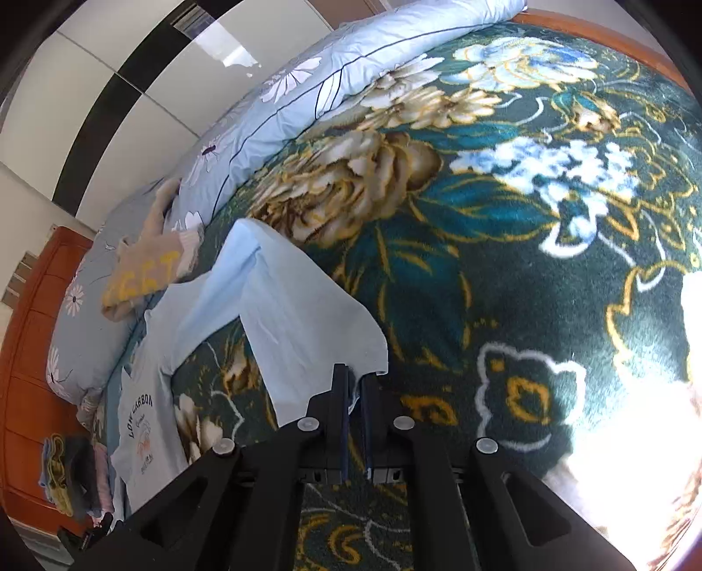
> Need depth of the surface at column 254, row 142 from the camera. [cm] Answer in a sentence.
Relative to the camera, the surface at column 254, row 142 sits at a depth of 31.4 cm.
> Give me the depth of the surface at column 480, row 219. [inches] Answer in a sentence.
Seen from the camera, the surface at column 480, row 219 lies at a depth of 5.3 in.
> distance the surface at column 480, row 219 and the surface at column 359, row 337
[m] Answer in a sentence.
In the real scene, the surface at column 480, row 219 and the surface at column 359, row 337 are separated by 0.095 m, point to point.
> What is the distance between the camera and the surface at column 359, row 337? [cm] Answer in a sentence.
From the lens, the surface at column 359, row 337 is about 13.4 cm away.
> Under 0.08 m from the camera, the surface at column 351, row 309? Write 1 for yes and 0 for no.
0
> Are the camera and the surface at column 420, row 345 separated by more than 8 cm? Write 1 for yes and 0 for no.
1
